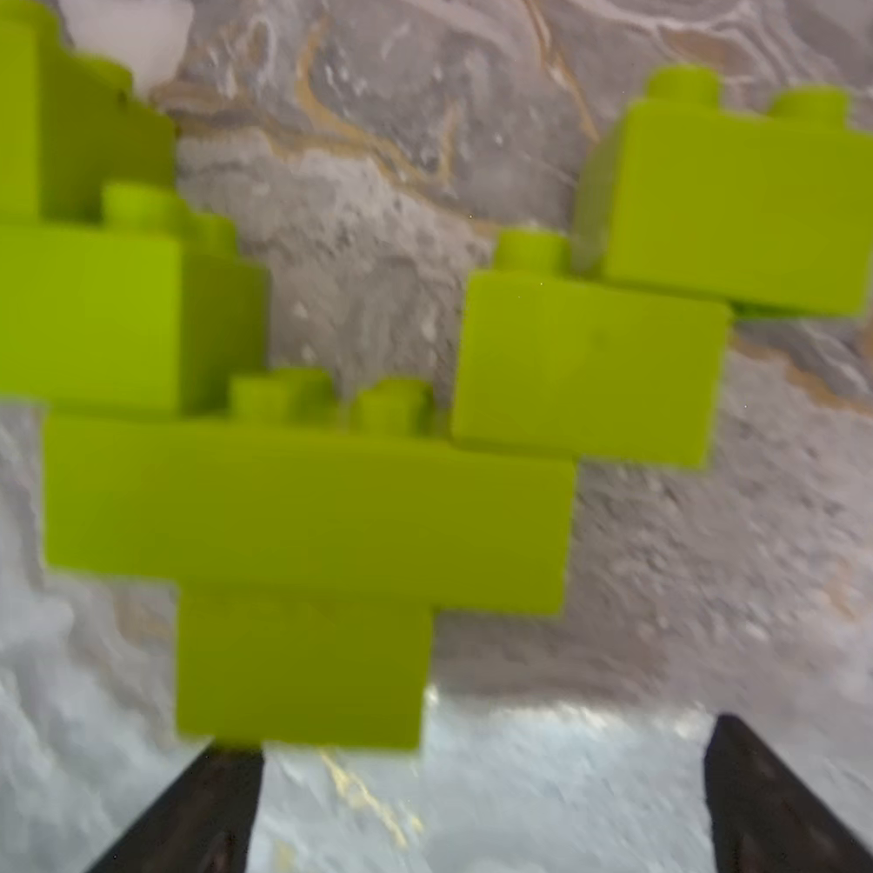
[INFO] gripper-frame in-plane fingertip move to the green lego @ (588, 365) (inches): 0.5 right, 2.4 up
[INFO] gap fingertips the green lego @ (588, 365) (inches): 2.5
